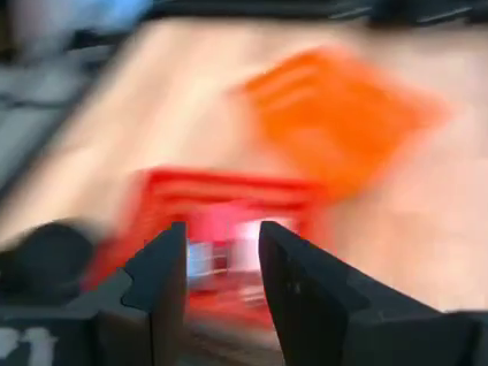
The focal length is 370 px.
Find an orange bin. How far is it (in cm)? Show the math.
Location: (336, 114)
Edge pixels: (295, 55), (390, 162)
Size in the image = √((390 - 295)² + (162 - 55)²) = 143 px
Physical size ≈ 14.8 cm
Depth = focal length × physical size / size in the image = 370 × 14.8 / 143 = 38.3 cm
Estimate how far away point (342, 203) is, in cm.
33.8
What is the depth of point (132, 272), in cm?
7.2
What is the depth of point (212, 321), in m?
0.25
